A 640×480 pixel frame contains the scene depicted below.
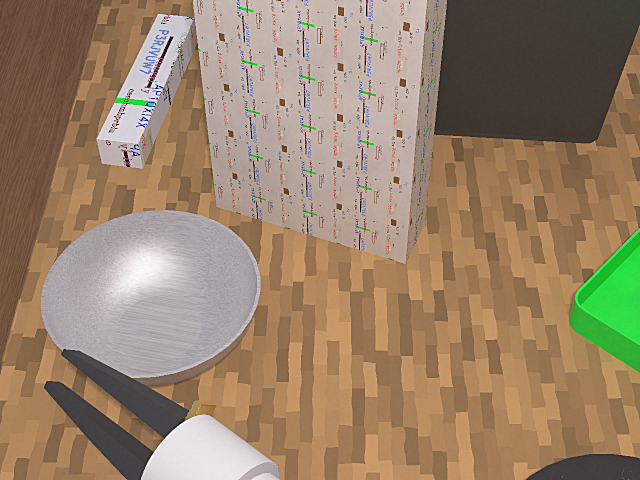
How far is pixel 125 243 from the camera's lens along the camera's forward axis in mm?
925

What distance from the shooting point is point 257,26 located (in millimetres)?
821

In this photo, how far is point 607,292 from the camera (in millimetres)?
923

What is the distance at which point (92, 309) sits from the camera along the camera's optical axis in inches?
35.47

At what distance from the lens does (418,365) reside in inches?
34.38

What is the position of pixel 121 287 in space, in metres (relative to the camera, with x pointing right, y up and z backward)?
(-0.179, -0.043, -0.922)

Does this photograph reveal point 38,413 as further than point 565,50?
No

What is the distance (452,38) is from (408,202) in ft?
0.54

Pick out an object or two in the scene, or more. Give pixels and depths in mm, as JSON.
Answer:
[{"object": "bowl", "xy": [153, 295], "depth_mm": 923}]

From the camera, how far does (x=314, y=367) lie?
87.3 centimetres

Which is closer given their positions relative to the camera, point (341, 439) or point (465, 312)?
point (341, 439)

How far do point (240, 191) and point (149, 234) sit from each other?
0.10 meters

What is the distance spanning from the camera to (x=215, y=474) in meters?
0.64

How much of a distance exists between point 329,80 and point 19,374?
14.20 inches

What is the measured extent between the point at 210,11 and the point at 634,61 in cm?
55.2

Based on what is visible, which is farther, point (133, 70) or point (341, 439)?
point (133, 70)

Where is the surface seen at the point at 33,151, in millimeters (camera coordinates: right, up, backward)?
(-604, 186, -2158)

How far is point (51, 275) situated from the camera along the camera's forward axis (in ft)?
2.85
